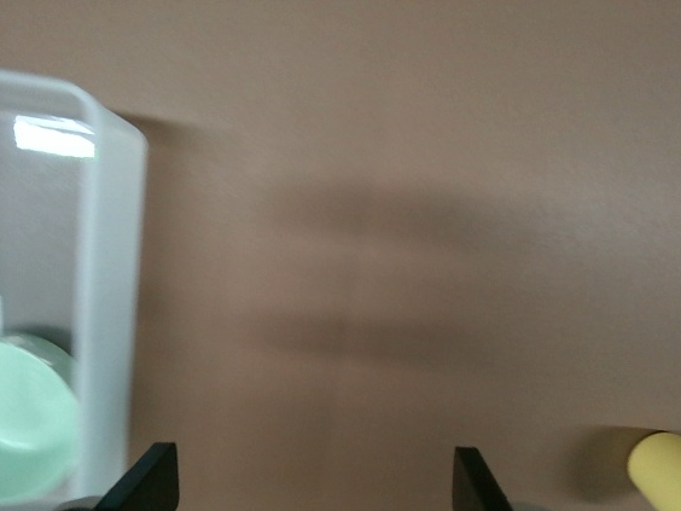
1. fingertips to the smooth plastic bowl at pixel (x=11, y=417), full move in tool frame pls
24.2 centimeters left; 4.6 centimeters down; 18.0 centimeters forward
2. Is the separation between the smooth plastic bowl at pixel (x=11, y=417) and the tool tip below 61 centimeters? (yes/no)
yes
